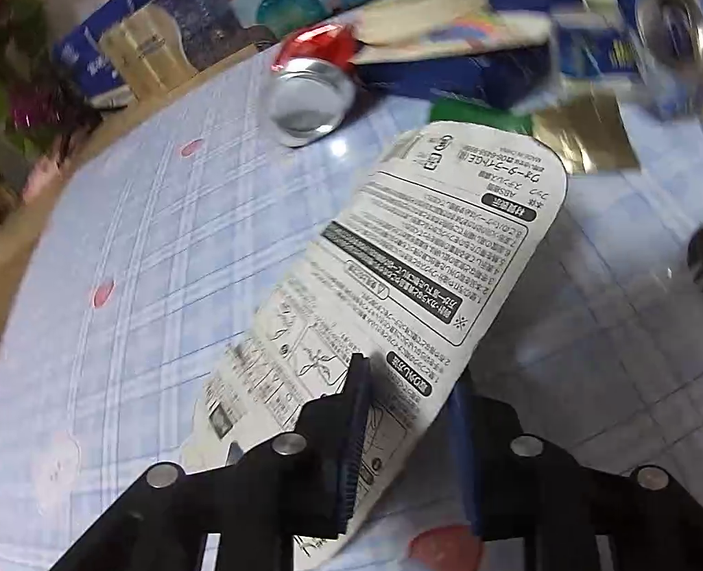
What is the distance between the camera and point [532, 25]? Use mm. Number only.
193
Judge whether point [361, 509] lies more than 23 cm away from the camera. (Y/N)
N
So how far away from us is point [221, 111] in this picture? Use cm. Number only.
39.1
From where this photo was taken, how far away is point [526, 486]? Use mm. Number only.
69
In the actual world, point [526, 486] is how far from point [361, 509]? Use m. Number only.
0.077
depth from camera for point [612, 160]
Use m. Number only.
0.165
